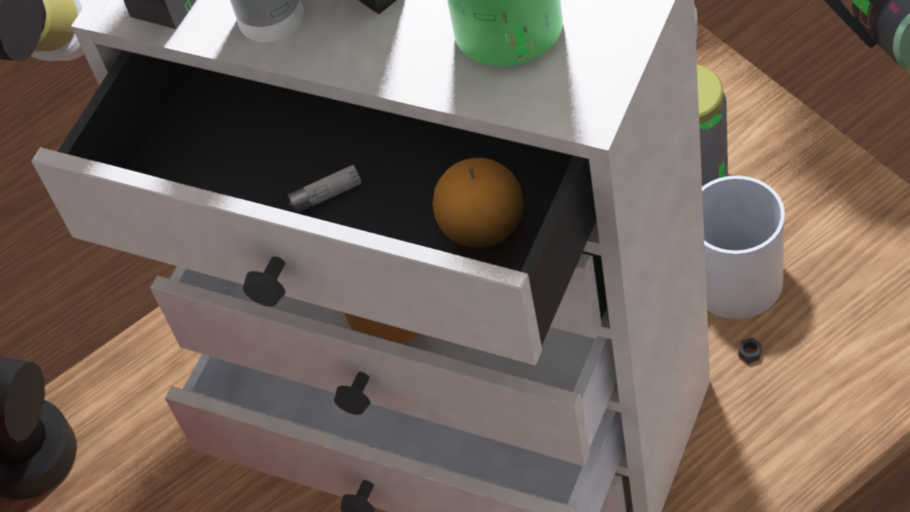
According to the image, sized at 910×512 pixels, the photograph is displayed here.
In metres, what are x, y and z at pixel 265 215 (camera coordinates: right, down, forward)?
(-0.119, -0.026, 1.102)

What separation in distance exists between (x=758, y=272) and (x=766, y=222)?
0.226ft

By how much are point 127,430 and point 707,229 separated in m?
0.57

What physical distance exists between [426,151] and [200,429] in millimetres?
357

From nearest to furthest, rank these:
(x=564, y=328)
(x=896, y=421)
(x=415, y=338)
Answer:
(x=564, y=328) → (x=415, y=338) → (x=896, y=421)

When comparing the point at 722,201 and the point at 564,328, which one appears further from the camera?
the point at 722,201

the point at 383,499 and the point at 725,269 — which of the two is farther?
the point at 725,269

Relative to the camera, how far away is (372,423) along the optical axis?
1473 millimetres

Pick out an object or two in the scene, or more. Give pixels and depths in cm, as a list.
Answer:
- battery (324, 189): 120.2 cm
- nut (750, 344): 160.1 cm

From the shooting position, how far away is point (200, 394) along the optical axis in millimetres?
1430

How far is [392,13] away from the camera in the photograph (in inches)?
45.85

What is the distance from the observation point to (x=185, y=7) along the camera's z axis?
1.19m

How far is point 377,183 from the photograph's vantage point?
1.22 m

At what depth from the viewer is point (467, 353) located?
1.38 m

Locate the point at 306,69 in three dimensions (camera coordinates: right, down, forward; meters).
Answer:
(-0.097, -0.122, 1.146)

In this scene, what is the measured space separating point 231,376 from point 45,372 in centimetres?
127.0

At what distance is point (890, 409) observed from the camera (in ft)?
5.08

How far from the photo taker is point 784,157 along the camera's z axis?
1.72 meters
